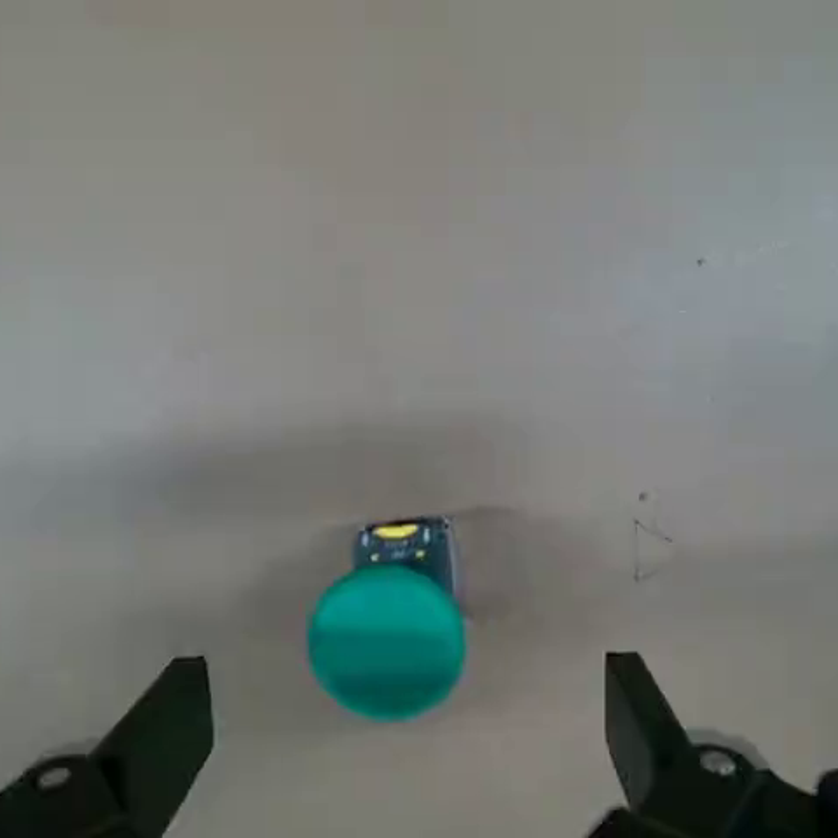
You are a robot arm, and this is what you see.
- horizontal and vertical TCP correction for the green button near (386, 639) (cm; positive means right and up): (-0.7, 0.0)
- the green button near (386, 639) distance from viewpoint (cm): 16.5
